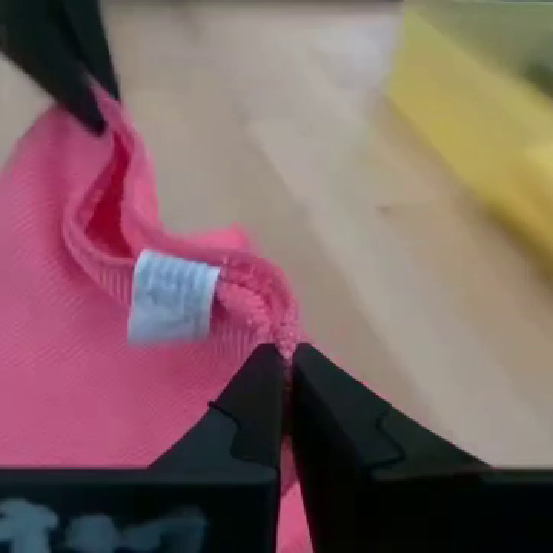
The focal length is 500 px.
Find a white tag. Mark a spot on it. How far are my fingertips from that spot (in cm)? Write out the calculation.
Where the fingertips would meet: at (282, 363), depth ≈ 10.9 cm
White tag: at (175, 281), depth ≈ 11.2 cm
Ahead = object depth - fingertip depth = 11.2 - 10.9 = 0.3 cm
Right of the fingertips ≈ -2.4 cm
Down from the fingertips ≈ -1.8 cm
Straight-line distance = sqrt(ahead^2 + right^2 + down^2) = sqrt(0.3^2 + (-2.4)^2 + (-1.8)^2) = 3.0 cm
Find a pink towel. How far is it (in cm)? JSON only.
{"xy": [33, 392], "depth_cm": 16.5}
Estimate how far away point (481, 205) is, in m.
0.32
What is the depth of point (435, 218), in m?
0.30
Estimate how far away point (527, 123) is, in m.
0.28
